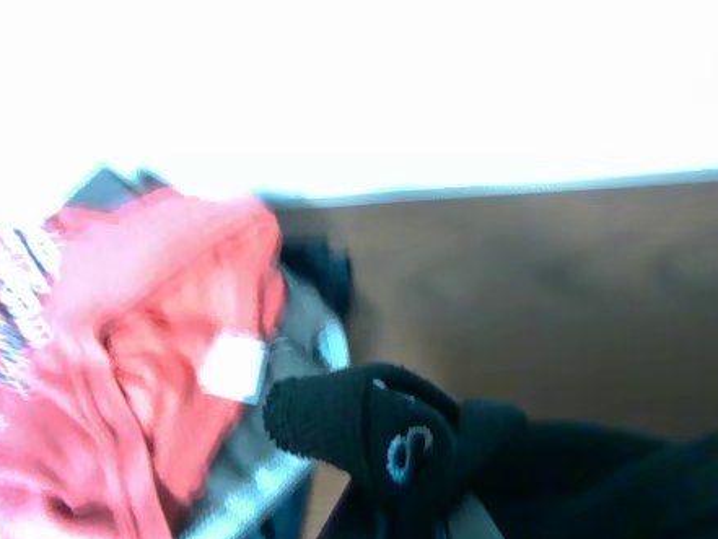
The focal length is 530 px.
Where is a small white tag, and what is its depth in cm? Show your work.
Location: (233, 363)
Endpoints: (226, 397), (239, 336)
Size in pixels = sqrt((239 - 226)**2 + (397 - 336)**2) = 62 px
Actual size ~ 3.6 cm
Distance from the camera = focal length * actual size / size in pixels = 530 * 3.6 / 62 = 30.8 cm
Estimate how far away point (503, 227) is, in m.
0.480
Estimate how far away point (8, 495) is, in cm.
24.1
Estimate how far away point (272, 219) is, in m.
0.332
